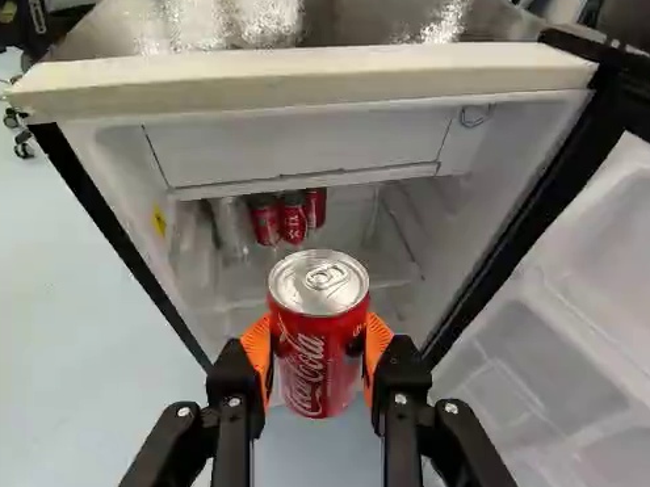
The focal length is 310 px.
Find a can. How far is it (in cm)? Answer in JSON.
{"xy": [315, 368], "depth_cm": 14.3}
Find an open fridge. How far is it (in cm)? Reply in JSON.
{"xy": [306, 76], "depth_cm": 21.6}
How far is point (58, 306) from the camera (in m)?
0.99
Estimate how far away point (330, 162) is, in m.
0.38
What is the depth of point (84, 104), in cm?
20.5
